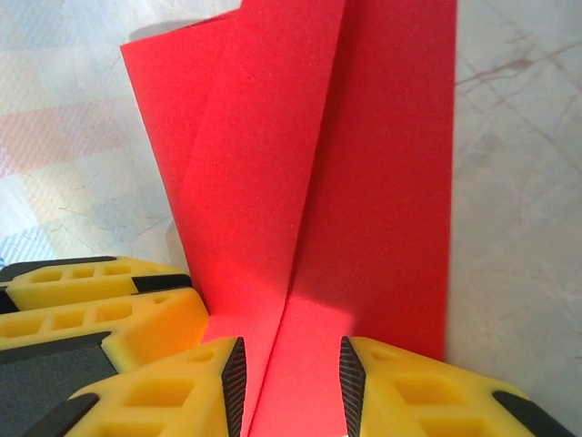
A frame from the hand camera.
> How far does the camera sit from the surface at [81, 396]?
0.062 metres
> Compare the depth of the surface at [115, 378] and the surface at [282, 190]. Which is farther?
the surface at [282, 190]
> Depth estimate for the surface at [496, 309], please.
0.066 metres
> Compute the depth of the surface at [231, 241] in camera coordinates.
0.110 metres
> From the camera's point of view, is the surface at [198, 145] or the surface at [407, 141] farther away?
the surface at [198, 145]
